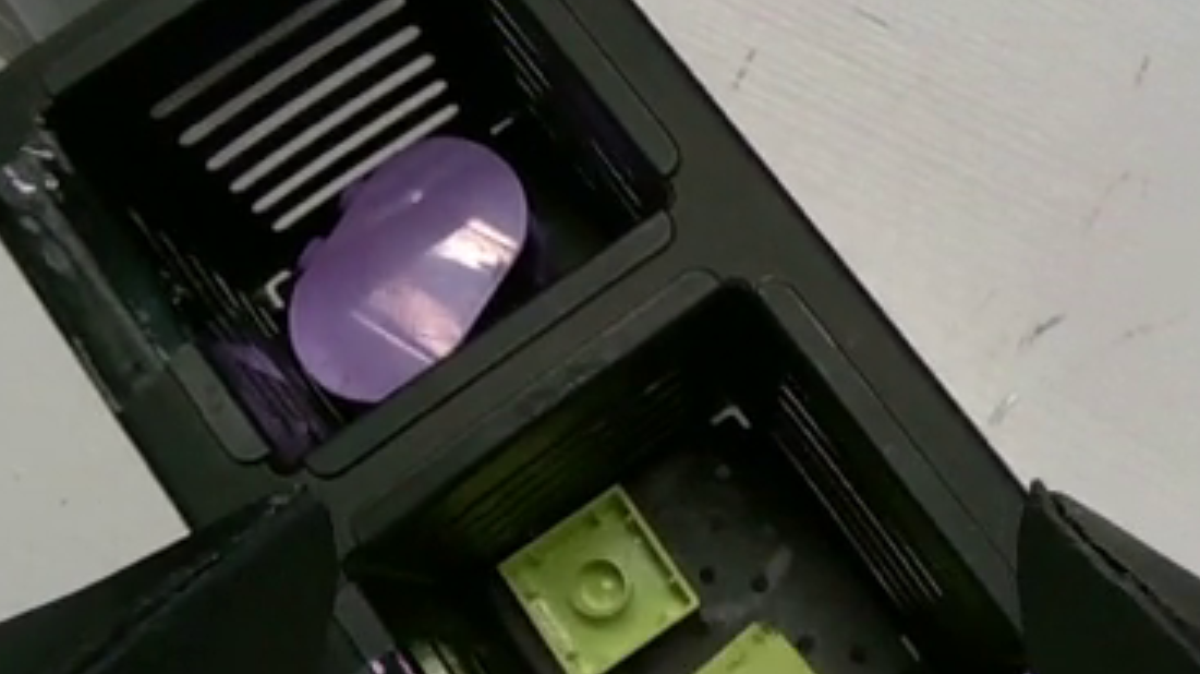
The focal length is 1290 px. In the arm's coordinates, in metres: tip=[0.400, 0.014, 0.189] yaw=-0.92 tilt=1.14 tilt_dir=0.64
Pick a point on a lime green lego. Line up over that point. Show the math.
Lime green lego: pixel (600, 587)
Spot straight below the gripper: (684, 612)
Error right in the picture ≈ -0.019 m
Error up in the picture ≈ 0.005 m
Picture right, in the arm's axes = (cos(yaw), sin(yaw)) = (cos(-0.92), sin(-0.92)) = (0.606, -0.796)
Picture up, in the arm's axes = (-sin(yaw), cos(yaw)) = (0.796, 0.606)
Move = error right × picture right + error up × picture up = -0.019 × (0.606, -0.796) + 0.005 × (0.796, 0.606) = (-0.008, 0.018) m
Goal = tip + move = (0.400, 0.014) + (-0.008, 0.018) = (0.392, 0.032) m
Distance to move = √((-0.008)² + 0.018²) = 0.01970 m
Lined up to begin with (within 0.02 m)? 0.01970 < 0.02, so yes
